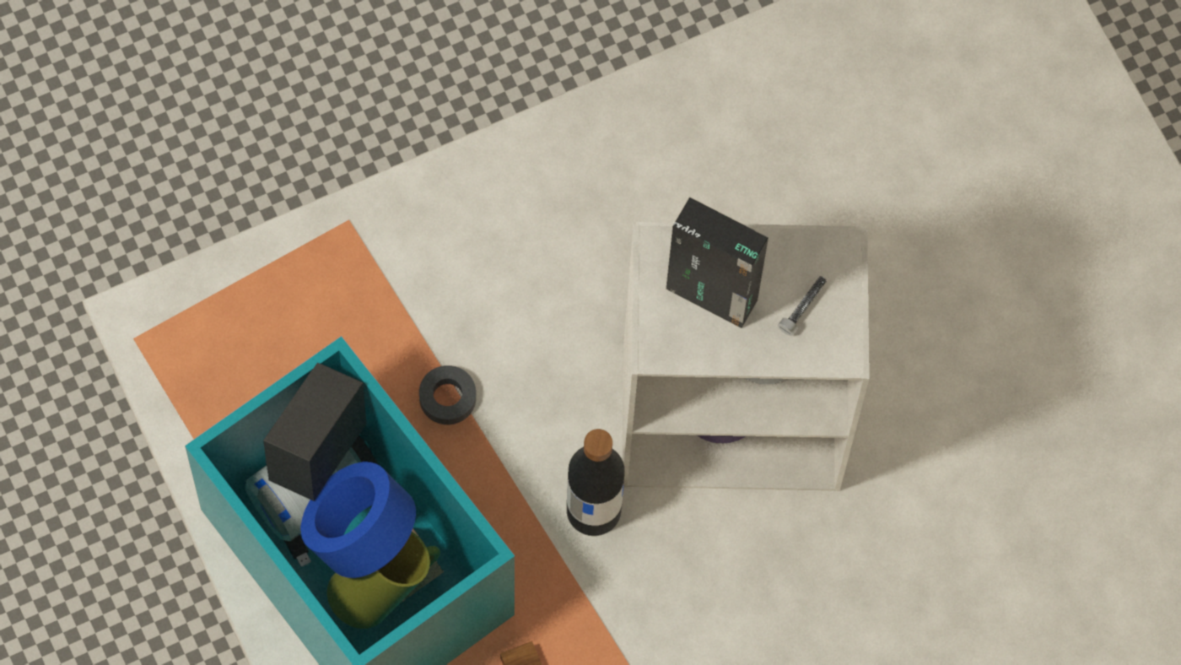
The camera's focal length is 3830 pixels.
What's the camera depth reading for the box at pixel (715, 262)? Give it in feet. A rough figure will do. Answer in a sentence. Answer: Judging by eye, the box at pixel (715, 262) is 12 feet from the camera.
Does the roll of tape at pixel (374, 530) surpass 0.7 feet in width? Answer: nope
